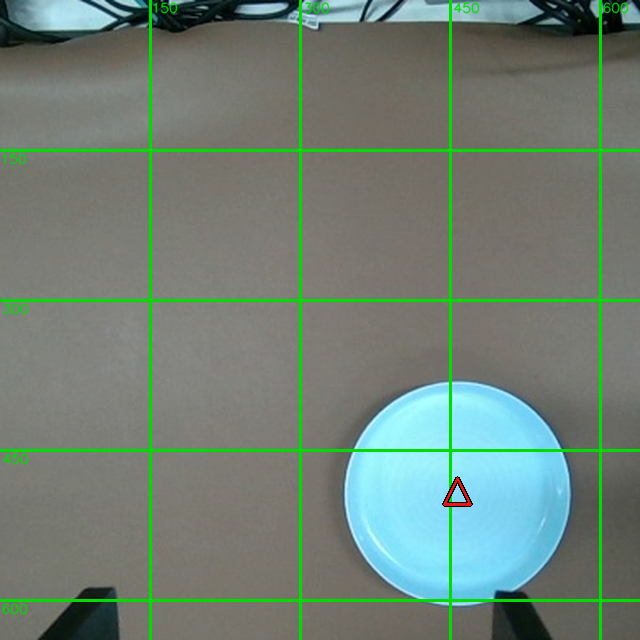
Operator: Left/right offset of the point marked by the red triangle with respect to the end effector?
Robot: 4.1 in to the right
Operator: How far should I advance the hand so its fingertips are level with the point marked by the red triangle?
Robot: ~14.6 in
